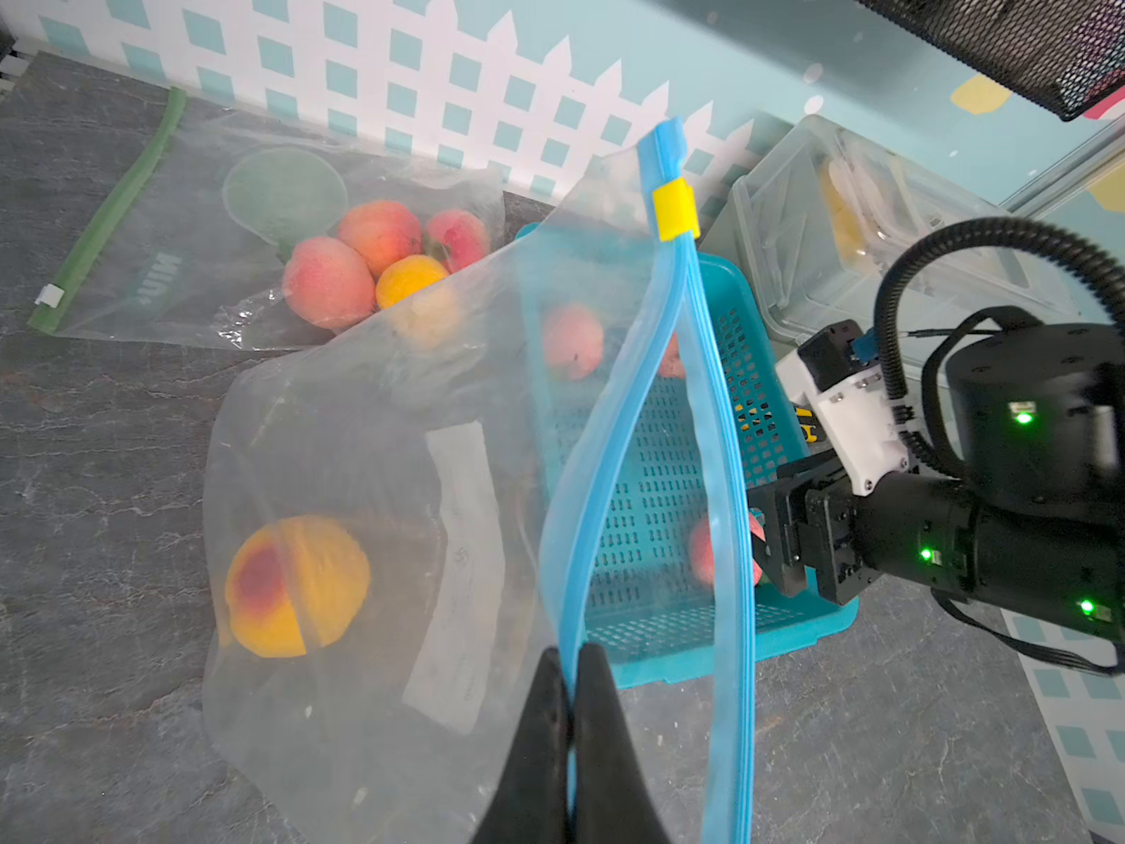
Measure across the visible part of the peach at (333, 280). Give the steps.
Physical span: about 6.6 cm
Edge pixels: (288, 303), (365, 264)
Span in the image = sqrt((365 - 288)^2 + (303 - 264)^2) = 86 px
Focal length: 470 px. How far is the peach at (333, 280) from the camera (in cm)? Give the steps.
Depth = focal length * physical span / span in the image = 470 * 6.6 / 86 = 36.1 cm
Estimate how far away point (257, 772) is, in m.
0.287
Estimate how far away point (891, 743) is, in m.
0.467
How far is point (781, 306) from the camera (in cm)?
49.8
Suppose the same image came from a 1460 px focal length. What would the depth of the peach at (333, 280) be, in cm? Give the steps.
Depth = focal length * physical span / span in the image = 1460 * 6.6 / 86 = 112.0 cm
